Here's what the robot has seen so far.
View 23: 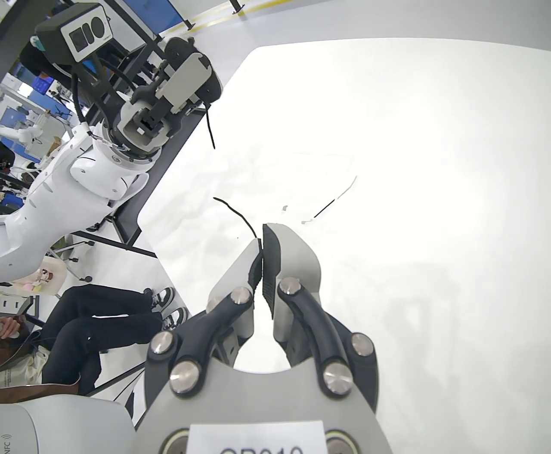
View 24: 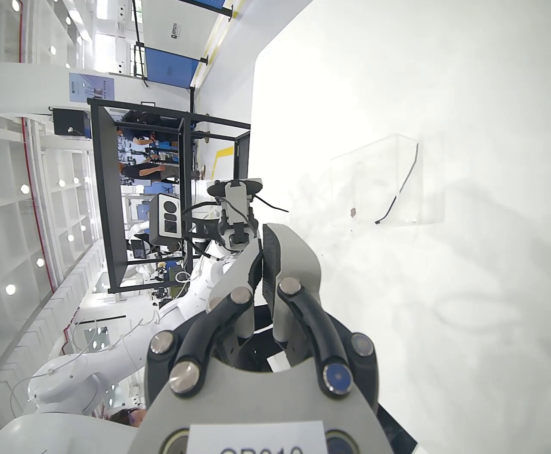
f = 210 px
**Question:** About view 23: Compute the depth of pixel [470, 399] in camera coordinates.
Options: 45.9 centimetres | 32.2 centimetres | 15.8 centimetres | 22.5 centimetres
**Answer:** 15.8 centimetres

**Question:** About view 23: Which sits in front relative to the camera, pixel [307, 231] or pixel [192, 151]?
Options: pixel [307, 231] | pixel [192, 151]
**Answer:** pixel [307, 231]

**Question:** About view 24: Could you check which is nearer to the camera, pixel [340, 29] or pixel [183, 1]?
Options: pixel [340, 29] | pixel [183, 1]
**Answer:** pixel [340, 29]

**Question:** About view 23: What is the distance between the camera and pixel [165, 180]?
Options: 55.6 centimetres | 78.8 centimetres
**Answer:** 55.6 centimetres

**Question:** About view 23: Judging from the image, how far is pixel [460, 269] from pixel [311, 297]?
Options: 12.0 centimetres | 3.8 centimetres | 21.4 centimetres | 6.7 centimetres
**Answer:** 21.4 centimetres

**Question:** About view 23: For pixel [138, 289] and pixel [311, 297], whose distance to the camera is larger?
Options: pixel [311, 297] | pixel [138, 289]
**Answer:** pixel [138, 289]

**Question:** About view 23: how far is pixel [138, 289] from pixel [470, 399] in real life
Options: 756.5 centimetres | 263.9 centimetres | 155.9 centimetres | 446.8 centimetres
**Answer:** 155.9 centimetres

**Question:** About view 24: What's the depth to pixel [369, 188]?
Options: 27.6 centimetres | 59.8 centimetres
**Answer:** 27.6 centimetres

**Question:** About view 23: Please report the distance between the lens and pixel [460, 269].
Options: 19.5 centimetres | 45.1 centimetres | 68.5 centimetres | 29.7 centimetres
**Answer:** 19.5 centimetres

